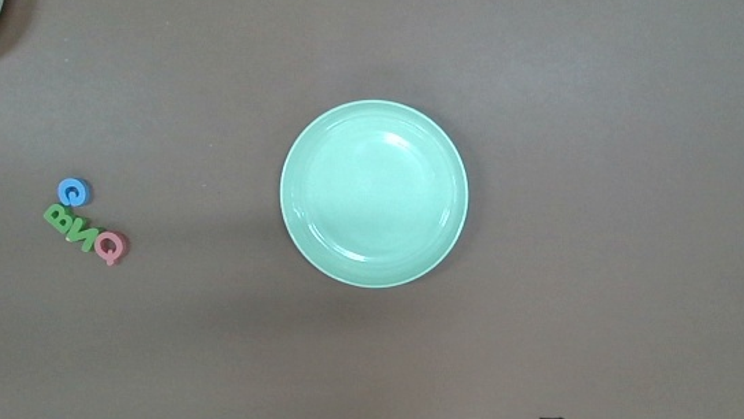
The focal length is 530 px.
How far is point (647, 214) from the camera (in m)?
0.580
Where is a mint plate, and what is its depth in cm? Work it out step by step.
Pixel: (374, 193)
Opposite edges: (279, 194), (468, 194)
Apparent span = 468 - 279 = 189 px
Physical span ~ 19.9 cm
Depth = focal length * physical span / apparent span = 530 * 19.9 / 189 = 55.8 cm
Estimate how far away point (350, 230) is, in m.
0.586
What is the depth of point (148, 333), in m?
0.618
